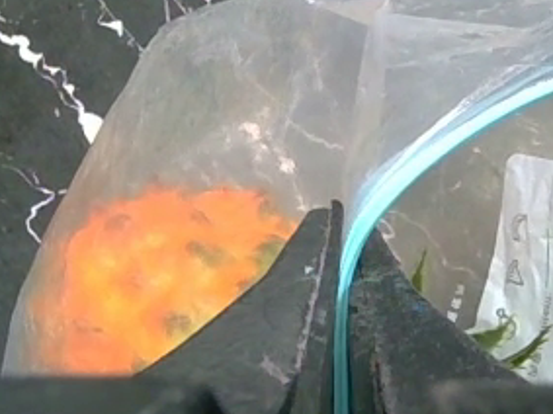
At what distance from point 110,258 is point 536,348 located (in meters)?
0.173

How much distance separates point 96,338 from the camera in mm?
342

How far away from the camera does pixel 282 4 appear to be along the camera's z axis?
37.7 centimetres

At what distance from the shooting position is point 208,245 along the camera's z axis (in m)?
0.346

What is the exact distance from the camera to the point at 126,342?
337 millimetres

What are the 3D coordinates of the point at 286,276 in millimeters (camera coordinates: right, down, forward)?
(2, 9, 118)

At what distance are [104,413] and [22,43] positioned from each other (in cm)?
37.5

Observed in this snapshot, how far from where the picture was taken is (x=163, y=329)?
0.332m

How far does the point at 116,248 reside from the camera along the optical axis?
1.156ft

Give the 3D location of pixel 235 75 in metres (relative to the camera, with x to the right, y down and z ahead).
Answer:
(-0.017, -0.059, 0.379)

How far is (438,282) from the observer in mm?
333

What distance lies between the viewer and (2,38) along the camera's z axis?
1.283 ft

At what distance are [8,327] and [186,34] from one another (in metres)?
0.144

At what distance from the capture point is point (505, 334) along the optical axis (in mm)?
326

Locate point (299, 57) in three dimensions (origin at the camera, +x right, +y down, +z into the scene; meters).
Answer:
(0.011, -0.068, 0.378)

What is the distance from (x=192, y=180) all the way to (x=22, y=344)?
0.094 metres

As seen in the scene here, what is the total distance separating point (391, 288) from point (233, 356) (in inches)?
1.16
